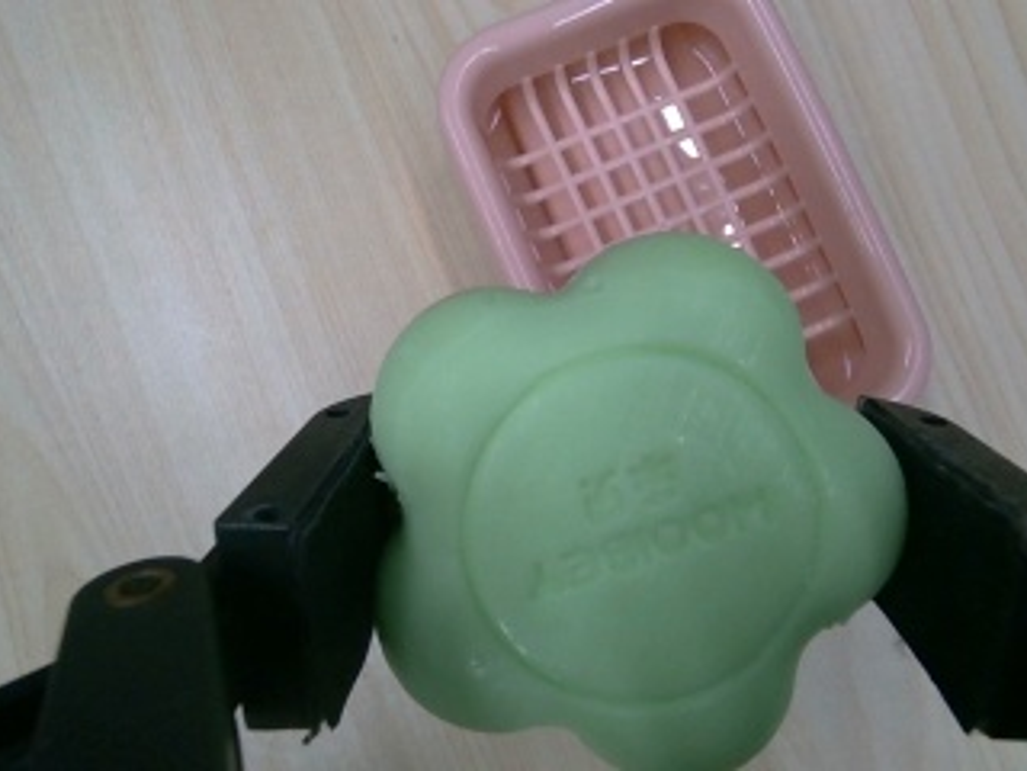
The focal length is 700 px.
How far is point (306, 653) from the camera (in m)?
0.065
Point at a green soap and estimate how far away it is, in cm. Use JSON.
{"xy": [653, 496], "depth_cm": 6.6}
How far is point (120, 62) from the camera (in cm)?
18.9
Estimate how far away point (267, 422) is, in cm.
18.3
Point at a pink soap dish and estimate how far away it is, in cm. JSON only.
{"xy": [637, 120], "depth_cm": 17.1}
